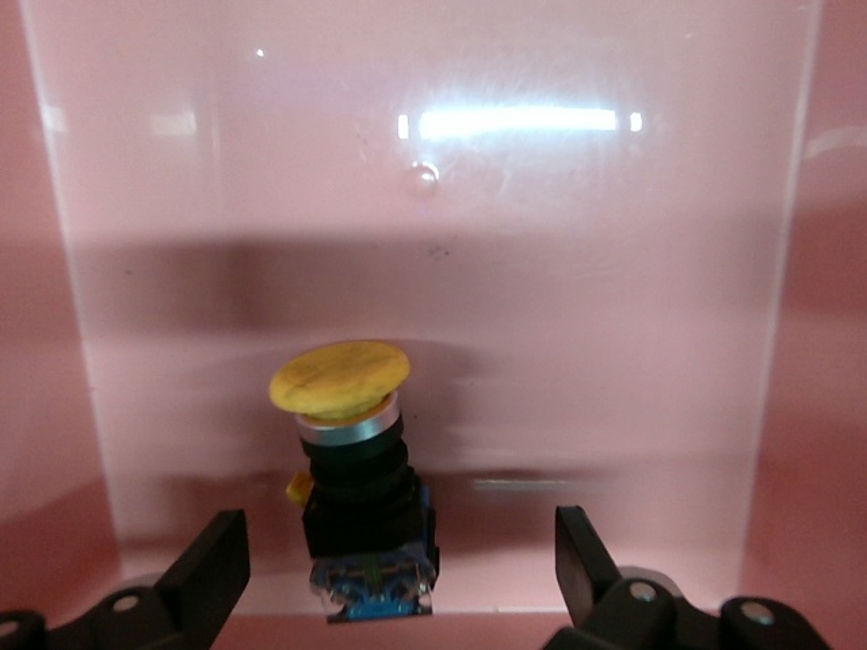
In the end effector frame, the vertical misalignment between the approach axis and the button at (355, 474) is 0.8 inches up.
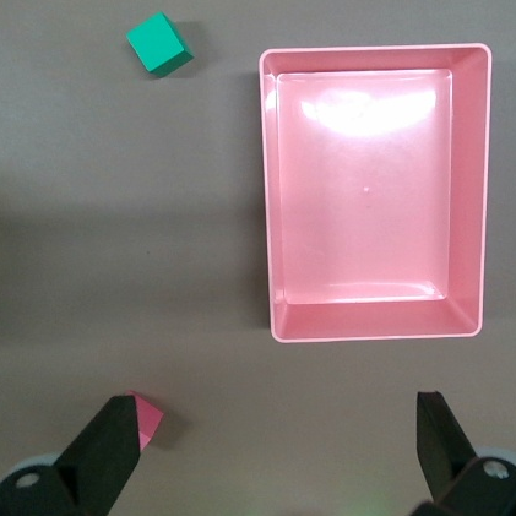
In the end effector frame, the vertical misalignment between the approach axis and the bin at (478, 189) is 2.3 inches up.
